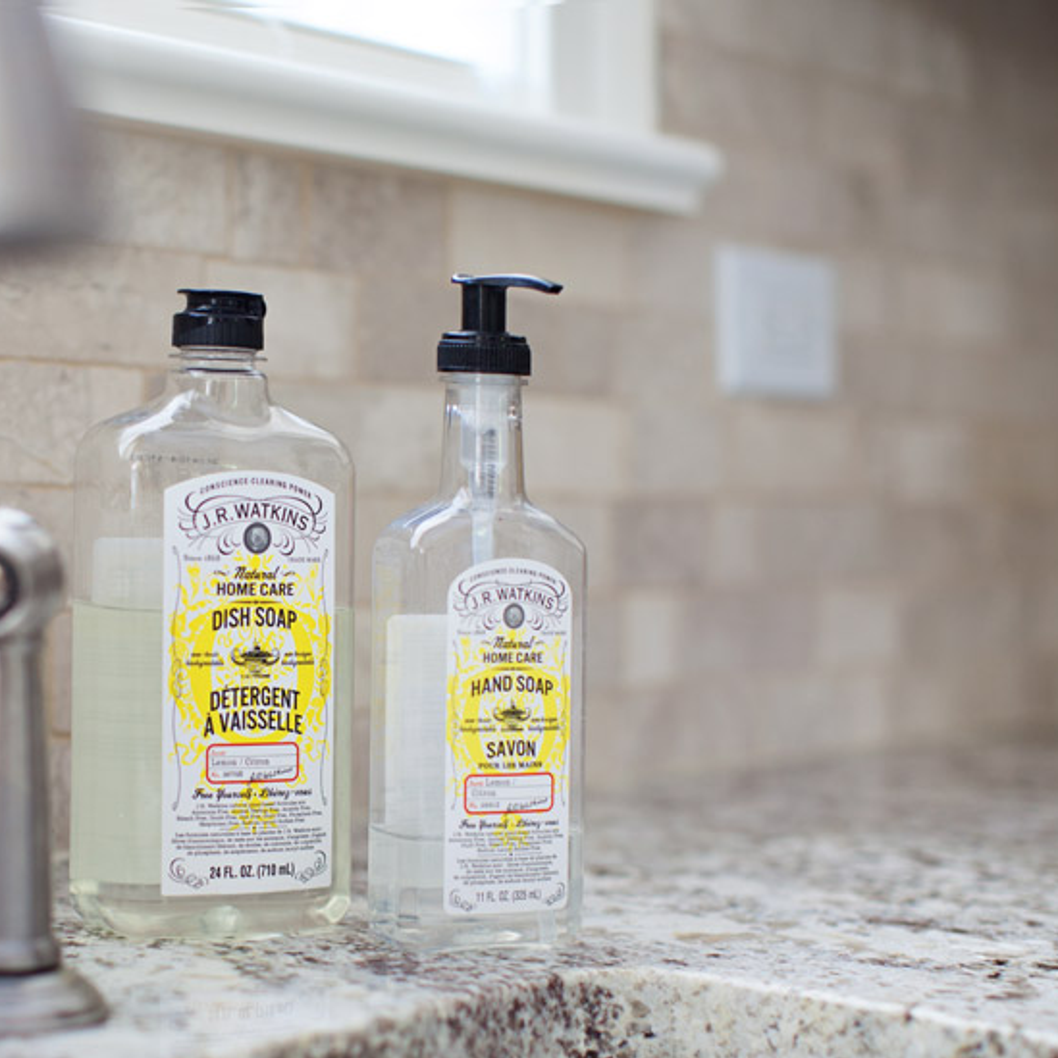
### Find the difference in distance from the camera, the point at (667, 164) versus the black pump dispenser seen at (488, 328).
about 40.3 cm

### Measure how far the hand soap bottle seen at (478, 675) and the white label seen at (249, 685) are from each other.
about 8.2 cm

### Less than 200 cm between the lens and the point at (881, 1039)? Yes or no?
yes

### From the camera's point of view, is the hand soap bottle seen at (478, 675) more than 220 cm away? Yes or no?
no

